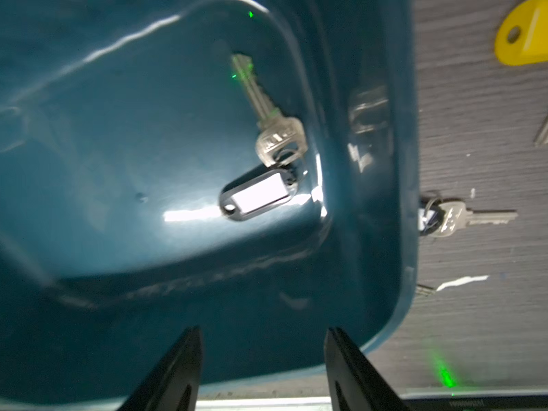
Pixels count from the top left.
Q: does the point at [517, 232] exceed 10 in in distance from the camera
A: no
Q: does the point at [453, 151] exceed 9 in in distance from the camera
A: no
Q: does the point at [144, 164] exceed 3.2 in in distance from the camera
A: yes
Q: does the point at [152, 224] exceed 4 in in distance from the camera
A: yes
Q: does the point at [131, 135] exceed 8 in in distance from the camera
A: no
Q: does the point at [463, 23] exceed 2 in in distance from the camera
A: yes
